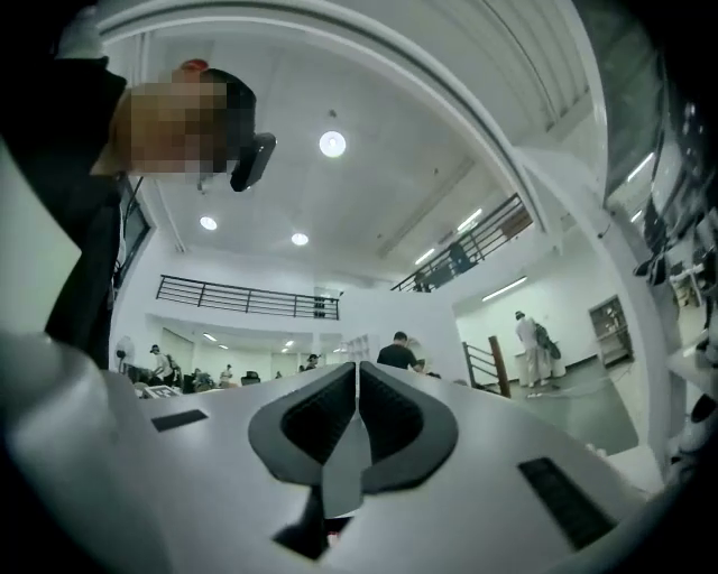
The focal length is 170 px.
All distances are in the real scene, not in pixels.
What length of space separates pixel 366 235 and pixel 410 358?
528.2 centimetres

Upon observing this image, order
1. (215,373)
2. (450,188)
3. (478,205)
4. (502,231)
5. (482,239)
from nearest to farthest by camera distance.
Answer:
(502,231)
(482,239)
(450,188)
(478,205)
(215,373)

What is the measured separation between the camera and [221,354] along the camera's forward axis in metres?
6.980

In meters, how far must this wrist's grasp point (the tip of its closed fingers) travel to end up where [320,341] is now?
6.190

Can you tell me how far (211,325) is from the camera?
13.317 ft

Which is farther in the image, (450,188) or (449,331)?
(450,188)

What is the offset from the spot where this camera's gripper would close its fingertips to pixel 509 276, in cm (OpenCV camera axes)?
(347.8, -19.8, 310.7)

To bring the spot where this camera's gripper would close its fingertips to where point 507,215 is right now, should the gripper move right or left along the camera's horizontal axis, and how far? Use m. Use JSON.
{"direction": "right", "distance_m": 3.428}

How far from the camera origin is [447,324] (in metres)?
2.372

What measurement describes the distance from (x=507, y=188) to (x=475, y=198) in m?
1.289

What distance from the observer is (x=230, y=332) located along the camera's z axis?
4.658 m

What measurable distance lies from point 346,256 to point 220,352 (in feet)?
26.837

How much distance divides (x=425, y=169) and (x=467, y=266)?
10.005 ft

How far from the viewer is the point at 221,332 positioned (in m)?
4.624

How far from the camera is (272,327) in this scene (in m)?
4.761

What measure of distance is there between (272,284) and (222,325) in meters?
2.167

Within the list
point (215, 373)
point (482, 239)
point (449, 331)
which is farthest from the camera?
point (215, 373)

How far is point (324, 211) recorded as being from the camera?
5378 mm

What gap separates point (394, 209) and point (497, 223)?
10.817 feet

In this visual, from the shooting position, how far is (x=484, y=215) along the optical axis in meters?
5.729

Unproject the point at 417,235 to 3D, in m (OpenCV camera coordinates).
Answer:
(2.416, -1.966, 6.835)

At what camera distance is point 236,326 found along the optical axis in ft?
14.104

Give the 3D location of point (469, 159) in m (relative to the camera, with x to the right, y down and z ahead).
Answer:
(3.264, -3.687, 3.926)

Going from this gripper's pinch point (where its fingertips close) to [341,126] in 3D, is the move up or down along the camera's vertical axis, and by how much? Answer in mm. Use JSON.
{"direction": "up", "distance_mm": 3804}

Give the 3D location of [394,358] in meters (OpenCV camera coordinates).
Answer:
(0.456, 1.020, 2.159)

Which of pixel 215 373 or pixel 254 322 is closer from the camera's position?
pixel 254 322

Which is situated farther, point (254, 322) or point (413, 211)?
point (413, 211)
